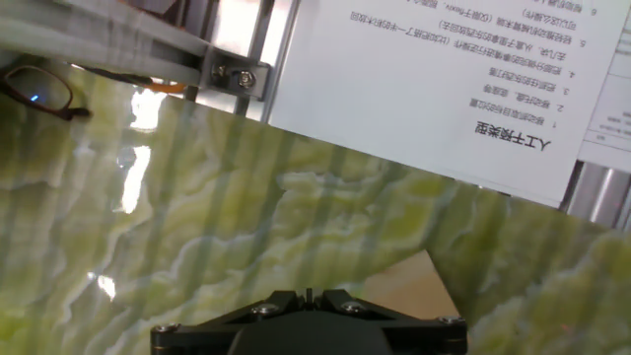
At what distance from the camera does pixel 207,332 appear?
Around 113 mm.
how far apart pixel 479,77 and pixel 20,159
Roughly 353 mm in a straight line.
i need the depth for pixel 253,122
I'd estimate 329 mm.
